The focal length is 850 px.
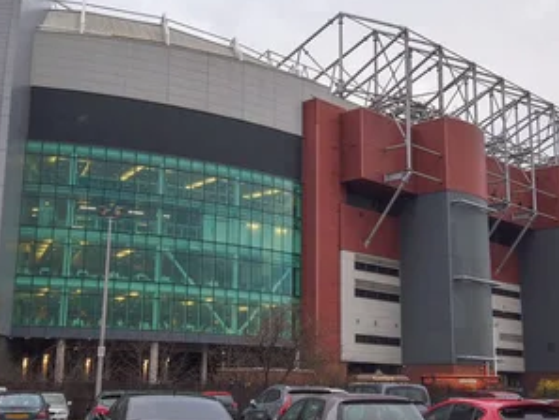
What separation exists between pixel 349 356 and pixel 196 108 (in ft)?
67.9

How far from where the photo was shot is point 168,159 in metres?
58.5

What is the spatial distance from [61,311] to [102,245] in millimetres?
4945

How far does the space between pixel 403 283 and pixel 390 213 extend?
5.67 meters

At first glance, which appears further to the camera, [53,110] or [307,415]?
[53,110]

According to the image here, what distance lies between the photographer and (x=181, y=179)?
193ft

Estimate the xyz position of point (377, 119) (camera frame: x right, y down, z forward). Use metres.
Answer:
(7.41, -6.84, 64.58)

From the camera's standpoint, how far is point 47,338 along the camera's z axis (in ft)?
177

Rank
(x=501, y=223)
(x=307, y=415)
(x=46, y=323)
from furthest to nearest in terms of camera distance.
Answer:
(x=501, y=223) → (x=46, y=323) → (x=307, y=415)

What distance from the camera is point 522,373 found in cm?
7536

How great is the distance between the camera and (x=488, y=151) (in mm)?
77529

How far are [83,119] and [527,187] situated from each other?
127 feet

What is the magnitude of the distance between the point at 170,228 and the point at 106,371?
10.3 metres

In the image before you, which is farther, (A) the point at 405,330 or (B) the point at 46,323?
(A) the point at 405,330

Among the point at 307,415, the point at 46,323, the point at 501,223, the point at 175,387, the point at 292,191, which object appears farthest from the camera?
the point at 501,223

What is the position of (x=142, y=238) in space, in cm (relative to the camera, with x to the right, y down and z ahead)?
(-915, 188, 5698)

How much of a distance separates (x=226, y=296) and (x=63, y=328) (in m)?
11.4

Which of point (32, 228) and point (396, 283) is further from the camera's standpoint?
point (396, 283)

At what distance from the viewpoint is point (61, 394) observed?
33567 mm

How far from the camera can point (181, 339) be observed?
57.1 metres

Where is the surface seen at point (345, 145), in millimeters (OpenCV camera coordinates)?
(4992, -4846, 64611)

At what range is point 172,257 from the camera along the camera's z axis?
57.7m

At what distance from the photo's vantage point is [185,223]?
58.5 metres
